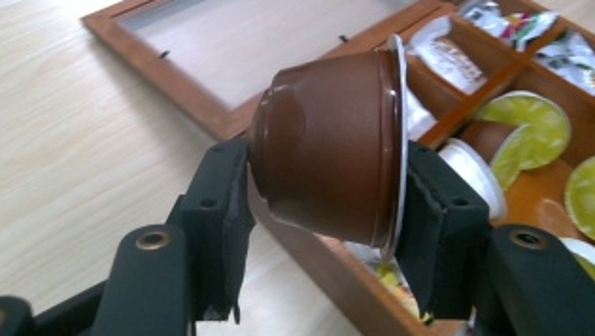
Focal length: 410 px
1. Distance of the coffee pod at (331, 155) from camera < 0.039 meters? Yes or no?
No
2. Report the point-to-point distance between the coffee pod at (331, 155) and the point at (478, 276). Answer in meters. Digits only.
0.035
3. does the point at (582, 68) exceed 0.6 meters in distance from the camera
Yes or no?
No
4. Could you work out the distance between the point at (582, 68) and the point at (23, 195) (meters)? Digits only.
0.372
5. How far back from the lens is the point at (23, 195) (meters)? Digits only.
0.238
